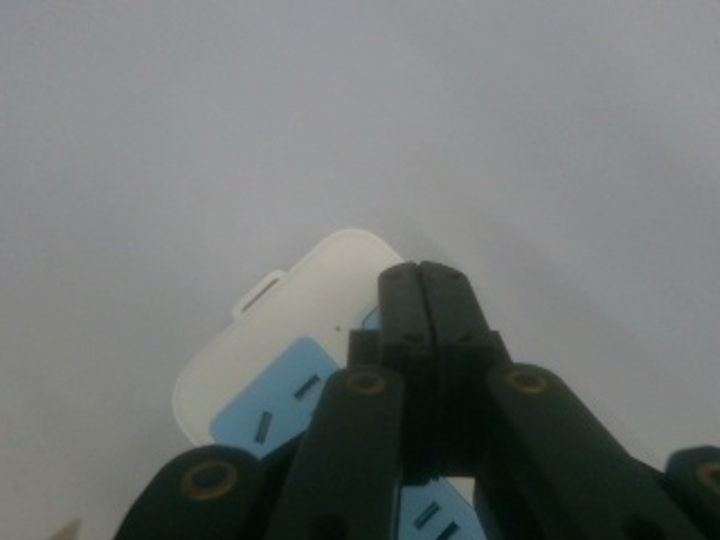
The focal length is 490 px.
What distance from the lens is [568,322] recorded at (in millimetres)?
157

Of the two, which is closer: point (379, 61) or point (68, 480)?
point (68, 480)

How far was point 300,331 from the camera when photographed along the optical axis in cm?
12.9

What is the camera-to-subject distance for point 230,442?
12.4cm

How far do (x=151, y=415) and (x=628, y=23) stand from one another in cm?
21.3

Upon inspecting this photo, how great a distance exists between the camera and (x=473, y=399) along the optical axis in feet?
0.263

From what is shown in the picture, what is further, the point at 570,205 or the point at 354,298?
the point at 570,205

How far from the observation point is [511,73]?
0.564 ft

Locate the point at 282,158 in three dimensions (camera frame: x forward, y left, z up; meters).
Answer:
(0.167, 0.026, 0.038)

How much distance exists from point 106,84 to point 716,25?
0.221 metres

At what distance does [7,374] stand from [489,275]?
0.513 feet

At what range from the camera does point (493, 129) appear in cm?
16.8

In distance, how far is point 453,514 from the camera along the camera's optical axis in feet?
0.381

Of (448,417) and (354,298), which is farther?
(354,298)

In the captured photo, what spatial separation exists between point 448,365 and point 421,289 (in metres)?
0.025

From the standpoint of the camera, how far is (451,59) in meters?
0.173

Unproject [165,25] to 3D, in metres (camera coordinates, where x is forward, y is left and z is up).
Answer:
(0.176, 0.069, 0.087)

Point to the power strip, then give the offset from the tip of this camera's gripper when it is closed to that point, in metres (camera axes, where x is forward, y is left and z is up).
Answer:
(273, 338), offset (0.017, 0.035, -0.012)
